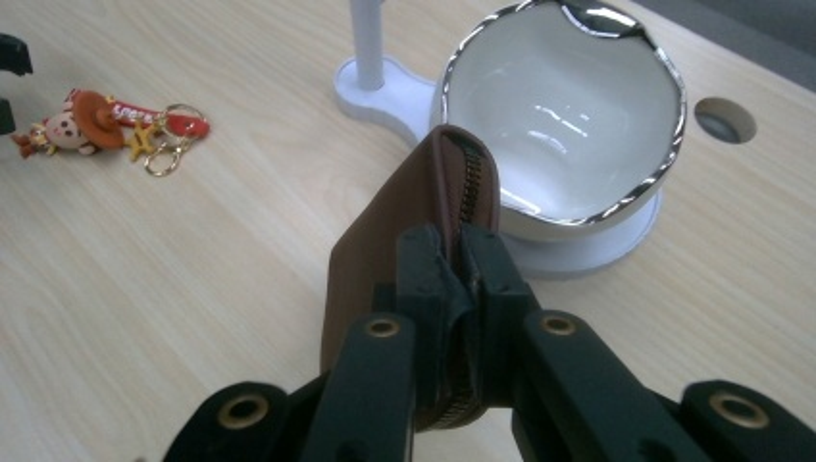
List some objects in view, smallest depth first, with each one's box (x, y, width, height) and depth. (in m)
1. white bowl: [431, 0, 254, 241], 0.269 m
2. cartoon figure keychain: [12, 90, 198, 87], 0.281 m
3. white stand: [335, 0, 327, 279], 0.311 m

